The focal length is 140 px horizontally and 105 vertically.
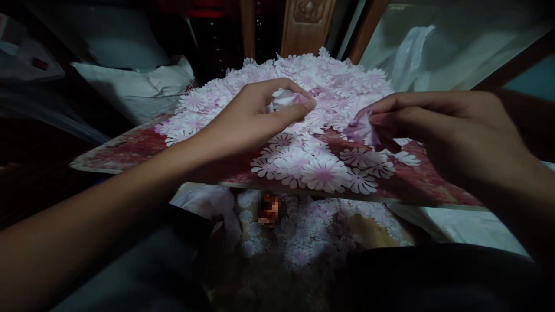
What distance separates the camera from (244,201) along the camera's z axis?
62.0cm

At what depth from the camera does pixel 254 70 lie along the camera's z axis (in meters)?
0.407

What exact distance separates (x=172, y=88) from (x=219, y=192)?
0.527 metres

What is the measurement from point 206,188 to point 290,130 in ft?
1.825

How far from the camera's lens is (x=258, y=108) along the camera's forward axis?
117mm

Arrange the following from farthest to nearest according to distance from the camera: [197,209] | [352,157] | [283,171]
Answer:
1. [197,209]
2. [352,157]
3. [283,171]

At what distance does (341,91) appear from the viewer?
13.68 inches

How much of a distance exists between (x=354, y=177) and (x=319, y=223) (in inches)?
19.34

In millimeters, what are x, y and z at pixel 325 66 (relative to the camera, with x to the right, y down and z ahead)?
(158, -344, 396)

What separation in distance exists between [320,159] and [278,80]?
0.453 ft

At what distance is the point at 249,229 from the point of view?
0.543 m

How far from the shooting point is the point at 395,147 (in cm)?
14.1

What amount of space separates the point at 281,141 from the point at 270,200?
45.6 cm

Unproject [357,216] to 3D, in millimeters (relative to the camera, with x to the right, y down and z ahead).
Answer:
(377, 349, 592)

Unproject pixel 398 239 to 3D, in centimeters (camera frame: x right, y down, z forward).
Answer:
(50.3, 44.1, 53.6)

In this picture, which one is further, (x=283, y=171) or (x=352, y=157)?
(x=352, y=157)

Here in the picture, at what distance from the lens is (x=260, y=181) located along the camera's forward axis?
7.99 inches

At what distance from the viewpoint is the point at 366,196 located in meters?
0.194

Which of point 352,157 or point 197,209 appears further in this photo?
point 197,209

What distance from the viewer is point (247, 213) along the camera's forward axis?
587 mm

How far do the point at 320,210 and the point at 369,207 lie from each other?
0.240m

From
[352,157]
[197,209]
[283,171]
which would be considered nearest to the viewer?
[283,171]
